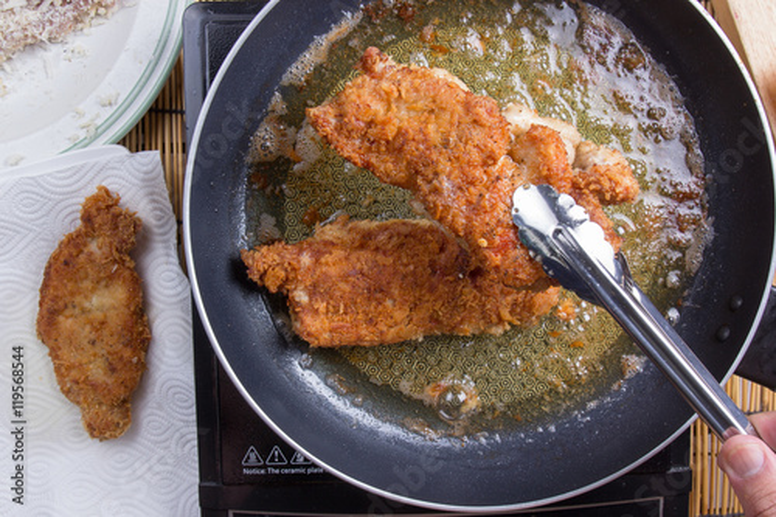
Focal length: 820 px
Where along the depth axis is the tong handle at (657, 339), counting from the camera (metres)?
0.338 metres.
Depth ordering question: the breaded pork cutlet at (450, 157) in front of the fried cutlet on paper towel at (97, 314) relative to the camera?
Yes.
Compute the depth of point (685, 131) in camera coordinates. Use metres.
0.455 metres.
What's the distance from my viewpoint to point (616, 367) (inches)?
18.0 inches.
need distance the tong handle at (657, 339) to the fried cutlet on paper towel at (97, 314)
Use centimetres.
30.0 centimetres.
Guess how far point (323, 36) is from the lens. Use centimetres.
45.5 centimetres.
